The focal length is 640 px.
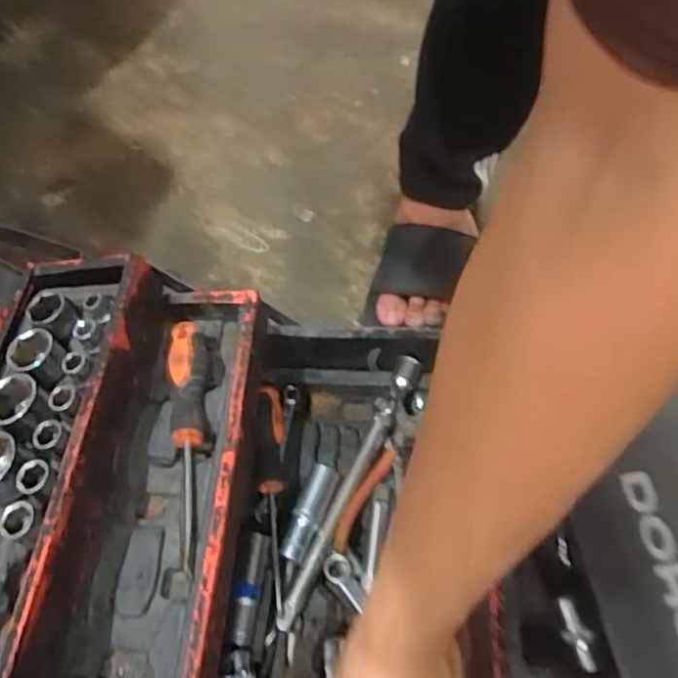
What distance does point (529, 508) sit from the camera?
0.249 m

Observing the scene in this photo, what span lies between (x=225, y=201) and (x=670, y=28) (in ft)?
2.310

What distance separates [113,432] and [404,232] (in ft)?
1.261

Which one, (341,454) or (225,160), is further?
(225,160)

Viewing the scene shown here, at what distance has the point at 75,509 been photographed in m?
0.401

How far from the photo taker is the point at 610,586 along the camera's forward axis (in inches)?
12.81

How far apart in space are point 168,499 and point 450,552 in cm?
26.6

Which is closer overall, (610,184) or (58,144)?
(610,184)

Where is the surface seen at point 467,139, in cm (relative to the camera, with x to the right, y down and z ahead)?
(12.3, -19.5, 61.9)

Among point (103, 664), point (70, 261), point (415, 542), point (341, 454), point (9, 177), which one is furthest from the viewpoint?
point (9, 177)

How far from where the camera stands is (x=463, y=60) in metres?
0.605

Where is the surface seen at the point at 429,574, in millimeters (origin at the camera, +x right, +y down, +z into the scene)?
(38, 102, 284)

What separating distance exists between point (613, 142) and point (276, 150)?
0.720m

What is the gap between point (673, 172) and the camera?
0.175m

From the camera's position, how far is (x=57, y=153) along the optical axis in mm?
859

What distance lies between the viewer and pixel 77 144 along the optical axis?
0.875m

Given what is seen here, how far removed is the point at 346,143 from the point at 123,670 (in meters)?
0.681

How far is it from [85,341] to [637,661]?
39.4cm

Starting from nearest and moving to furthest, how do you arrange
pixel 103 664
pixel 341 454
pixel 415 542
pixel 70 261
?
pixel 415 542 → pixel 103 664 → pixel 70 261 → pixel 341 454

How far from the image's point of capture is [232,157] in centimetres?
85.3

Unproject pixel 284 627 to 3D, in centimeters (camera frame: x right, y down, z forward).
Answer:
(-4.3, 21.8, 49.3)

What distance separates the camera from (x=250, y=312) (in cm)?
51.5

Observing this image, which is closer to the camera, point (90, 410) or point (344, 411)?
point (90, 410)
